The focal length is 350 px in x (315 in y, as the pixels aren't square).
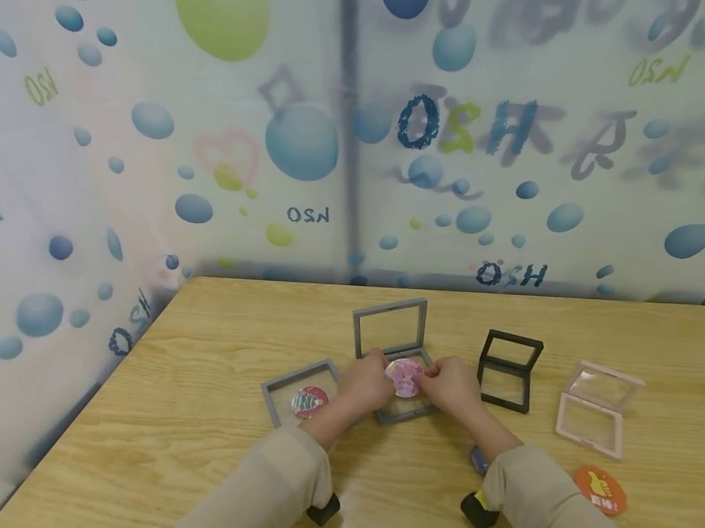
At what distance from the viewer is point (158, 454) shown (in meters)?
0.424

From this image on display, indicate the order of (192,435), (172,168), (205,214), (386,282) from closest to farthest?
(192,435) < (172,168) < (205,214) < (386,282)

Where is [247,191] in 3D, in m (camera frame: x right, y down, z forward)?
(-0.189, -0.144, 0.622)

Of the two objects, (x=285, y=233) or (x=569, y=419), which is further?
(x=285, y=233)

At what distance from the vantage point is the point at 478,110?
504 mm

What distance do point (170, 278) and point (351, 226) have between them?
0.366 m

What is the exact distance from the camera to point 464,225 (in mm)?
628

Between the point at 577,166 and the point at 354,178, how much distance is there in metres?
0.347

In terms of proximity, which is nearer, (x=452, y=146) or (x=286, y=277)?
(x=452, y=146)

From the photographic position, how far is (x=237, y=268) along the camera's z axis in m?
0.737

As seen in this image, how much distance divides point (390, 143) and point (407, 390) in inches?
16.16

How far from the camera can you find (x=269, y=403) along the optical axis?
46.5 centimetres

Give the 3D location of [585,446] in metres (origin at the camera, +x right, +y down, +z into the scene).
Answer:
(0.282, 0.245, 0.430)

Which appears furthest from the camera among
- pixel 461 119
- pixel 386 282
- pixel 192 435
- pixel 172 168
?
pixel 386 282

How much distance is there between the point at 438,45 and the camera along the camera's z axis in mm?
469

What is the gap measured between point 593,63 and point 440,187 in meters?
0.254

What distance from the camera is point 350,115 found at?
1.687ft

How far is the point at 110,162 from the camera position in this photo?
52.7 centimetres

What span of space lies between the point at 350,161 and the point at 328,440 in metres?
0.438

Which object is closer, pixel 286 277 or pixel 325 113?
pixel 325 113

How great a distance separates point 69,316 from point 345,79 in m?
0.517

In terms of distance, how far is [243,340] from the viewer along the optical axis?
0.577 meters

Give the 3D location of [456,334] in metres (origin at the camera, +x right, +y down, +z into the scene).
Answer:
(0.172, 0.130, 0.584)
